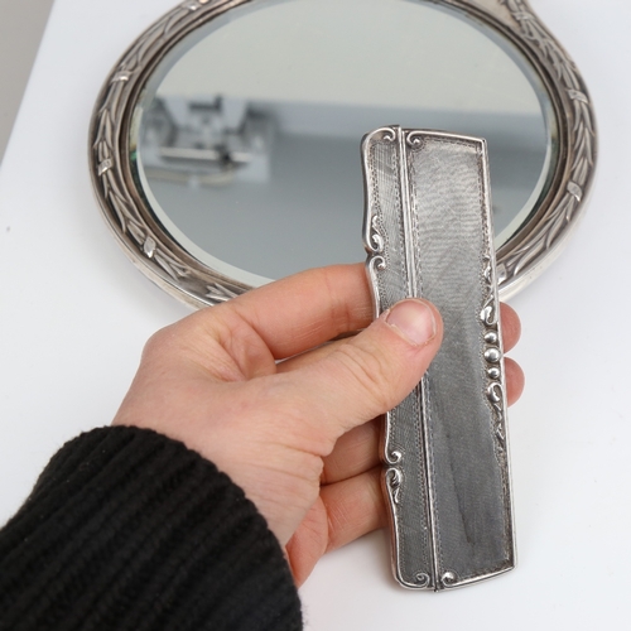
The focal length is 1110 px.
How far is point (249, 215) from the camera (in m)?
0.402
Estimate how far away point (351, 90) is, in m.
0.437
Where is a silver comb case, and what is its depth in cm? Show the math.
Pixel: (465, 369)
Edges: (423, 130), (461, 584)
Size in pixels = sqrt((461 - 423)^2 + (584 - 130)^2) = 456 px
True size ≈ 14.3 cm
Distance = focal length * true size / size in pixels = 1110 * 14.3 / 456 = 34.8 cm
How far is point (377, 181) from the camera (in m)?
0.341
